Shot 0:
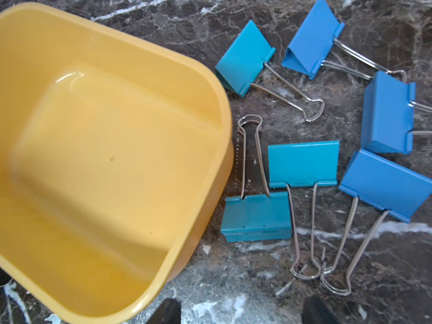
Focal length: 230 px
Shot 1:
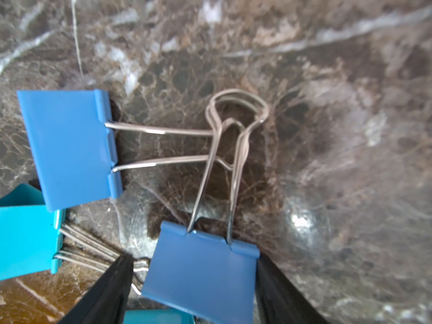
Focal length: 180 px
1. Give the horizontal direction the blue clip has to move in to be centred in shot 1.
right
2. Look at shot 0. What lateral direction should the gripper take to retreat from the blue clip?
left
